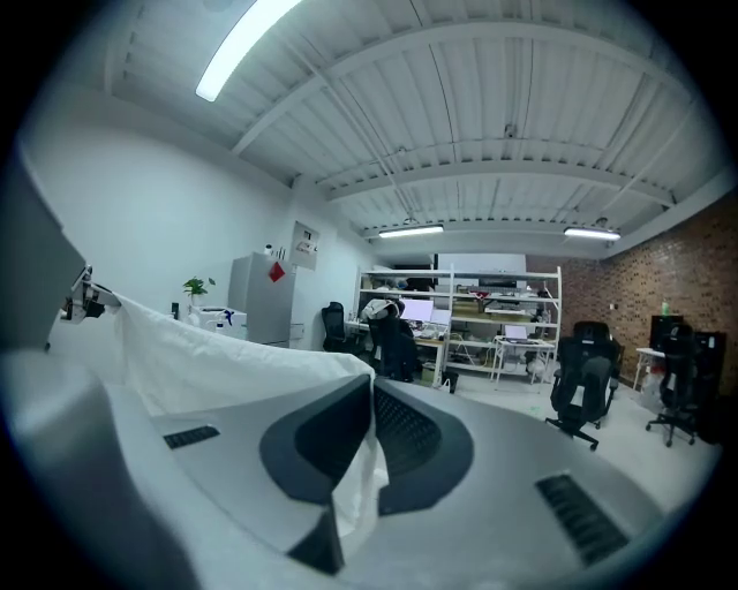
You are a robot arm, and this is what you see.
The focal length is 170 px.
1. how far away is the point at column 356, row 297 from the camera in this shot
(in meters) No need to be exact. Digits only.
3.68
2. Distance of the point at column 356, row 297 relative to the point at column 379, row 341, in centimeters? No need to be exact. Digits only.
189
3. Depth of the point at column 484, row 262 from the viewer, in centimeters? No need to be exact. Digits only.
435
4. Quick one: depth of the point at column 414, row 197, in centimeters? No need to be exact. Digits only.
250
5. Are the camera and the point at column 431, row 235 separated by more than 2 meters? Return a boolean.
true
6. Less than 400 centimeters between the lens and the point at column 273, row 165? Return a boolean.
true
